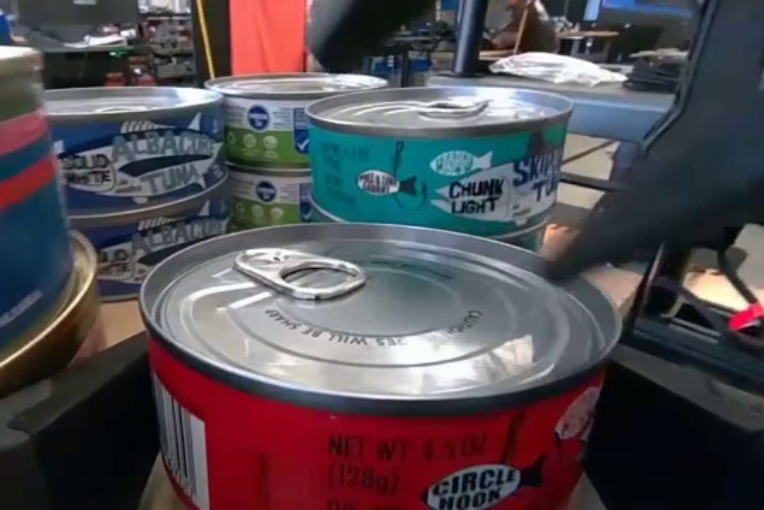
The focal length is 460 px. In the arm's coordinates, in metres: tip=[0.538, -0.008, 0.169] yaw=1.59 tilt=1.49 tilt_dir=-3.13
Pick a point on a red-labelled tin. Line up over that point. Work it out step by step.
Red-labelled tin: at (375, 370)
Where the gripper would land: (363, 339)
Error right in the picture ≈ -0.004 m
Error up in the picture ≈ -0.039 m
Picture right, in the arm's axes = (cos(yaw), sin(yaw)) = (cos(1.59), sin(1.59)) = (-0.019, 1.000)
Picture up, in the arm's axes = (-sin(yaw), cos(yaw)) = (-1.000, -0.019)
Move = error right × picture right + error up × picture up = -0.004 × (-0.019, 1.000) + (-0.039) × (-1.000, -0.019) = (0.039, -0.003) m
Target = tip + move = (0.538, -0.008) + (0.039, -0.003) = (0.577, -0.011) m
Distance to move = √(0.039² + (-0.003)²) = 0.039 m
Lined up to begin with (within 0.02 m)? 0.039 ≥ 0.02, so no
